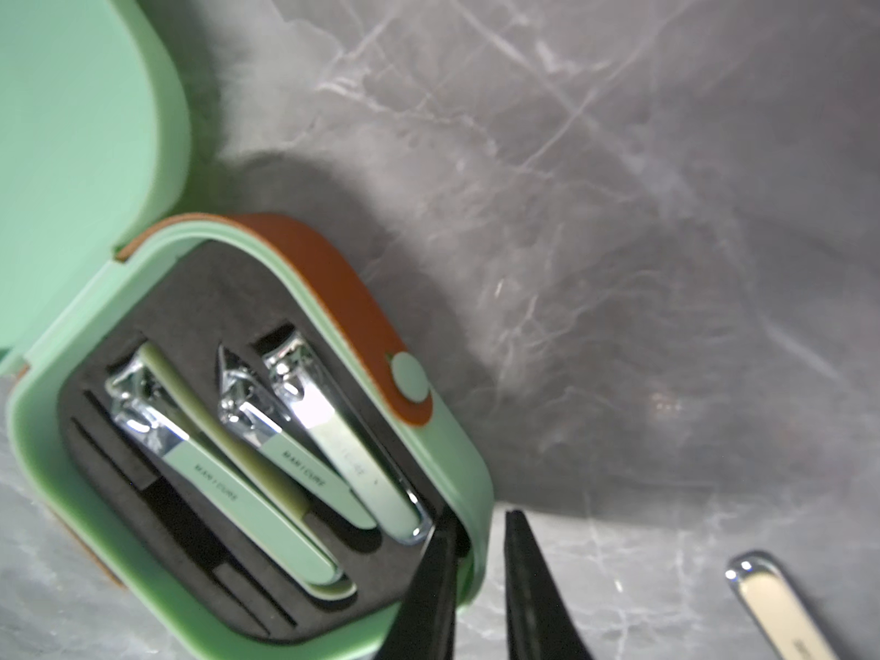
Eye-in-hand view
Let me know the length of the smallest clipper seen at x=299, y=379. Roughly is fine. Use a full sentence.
The true length of the smallest clipper seen at x=299, y=379, not its pixel size, is 6 cm.
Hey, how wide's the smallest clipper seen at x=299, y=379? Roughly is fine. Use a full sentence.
The real-world width of the smallest clipper seen at x=299, y=379 is close to 1 cm.
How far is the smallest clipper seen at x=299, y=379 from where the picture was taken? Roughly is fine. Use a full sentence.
The distance between the lens and the smallest clipper seen at x=299, y=379 is 9 cm.
